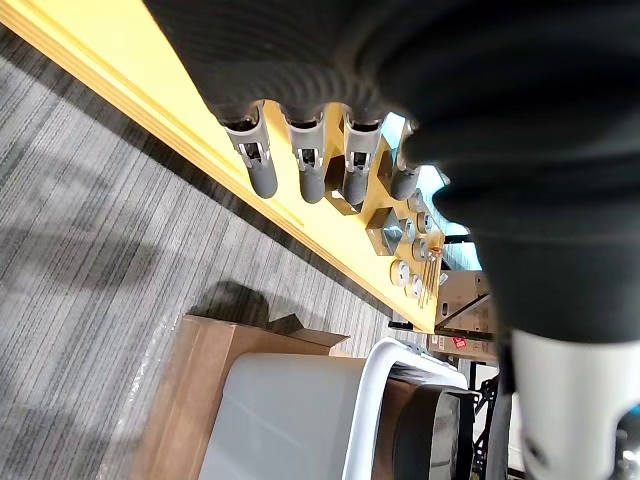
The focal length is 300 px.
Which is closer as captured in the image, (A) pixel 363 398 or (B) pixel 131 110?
(A) pixel 363 398

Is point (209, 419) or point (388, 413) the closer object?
point (388, 413)

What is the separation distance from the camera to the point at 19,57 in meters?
0.41

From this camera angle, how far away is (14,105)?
0.41 metres

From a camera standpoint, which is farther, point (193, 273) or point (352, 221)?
point (352, 221)

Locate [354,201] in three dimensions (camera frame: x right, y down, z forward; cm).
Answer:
(1.5, -2.7, 17.0)

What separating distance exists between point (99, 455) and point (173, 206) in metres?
0.43

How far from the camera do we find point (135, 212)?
53.2 cm

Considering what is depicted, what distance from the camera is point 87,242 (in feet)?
1.56

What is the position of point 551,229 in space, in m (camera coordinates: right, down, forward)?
(0.036, -0.003, 0.048)

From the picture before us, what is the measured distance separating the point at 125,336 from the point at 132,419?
0.14 metres

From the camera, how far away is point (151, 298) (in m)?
0.55

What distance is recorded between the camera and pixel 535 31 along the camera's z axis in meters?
0.04

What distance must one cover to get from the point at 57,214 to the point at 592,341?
0.60 meters

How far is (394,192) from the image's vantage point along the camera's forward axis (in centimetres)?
15.9

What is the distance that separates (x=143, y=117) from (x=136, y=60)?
0.07 m

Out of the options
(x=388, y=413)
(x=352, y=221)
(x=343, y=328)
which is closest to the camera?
(x=388, y=413)

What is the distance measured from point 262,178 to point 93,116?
0.51 meters

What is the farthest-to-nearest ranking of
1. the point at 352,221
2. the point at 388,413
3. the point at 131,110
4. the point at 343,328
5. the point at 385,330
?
the point at 385,330
the point at 343,328
the point at 352,221
the point at 131,110
the point at 388,413

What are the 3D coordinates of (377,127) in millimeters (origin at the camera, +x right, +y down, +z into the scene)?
(19, -48, 118)

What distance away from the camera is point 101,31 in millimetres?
375

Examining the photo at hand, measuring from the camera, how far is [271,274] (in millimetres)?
800

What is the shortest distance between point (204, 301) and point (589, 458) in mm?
663
